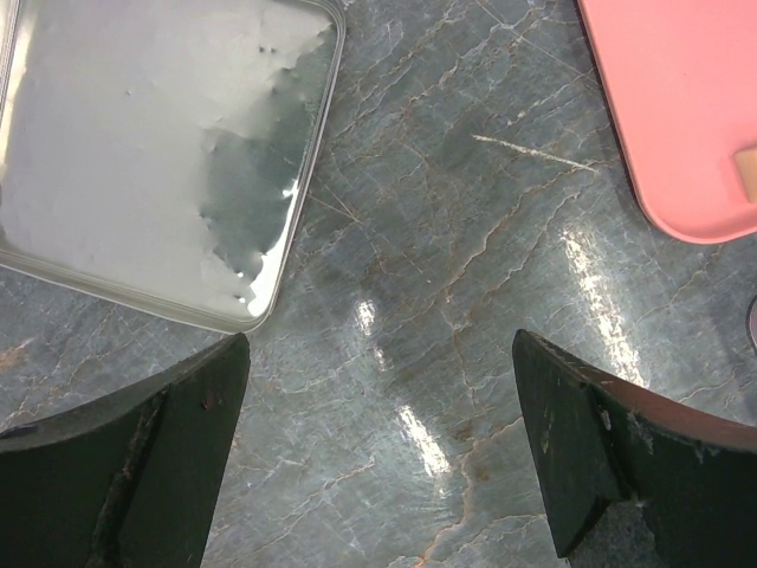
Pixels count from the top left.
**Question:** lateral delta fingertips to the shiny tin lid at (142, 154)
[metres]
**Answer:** left by 0.131

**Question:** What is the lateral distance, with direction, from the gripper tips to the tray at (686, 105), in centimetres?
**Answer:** right by 15.4

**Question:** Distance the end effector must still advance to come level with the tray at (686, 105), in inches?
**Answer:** 5.4

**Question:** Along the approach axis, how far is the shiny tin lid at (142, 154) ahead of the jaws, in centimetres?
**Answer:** 13.6

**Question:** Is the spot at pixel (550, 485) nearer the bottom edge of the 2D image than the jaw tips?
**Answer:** yes

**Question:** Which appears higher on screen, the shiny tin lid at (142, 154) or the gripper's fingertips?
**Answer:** the shiny tin lid at (142, 154)

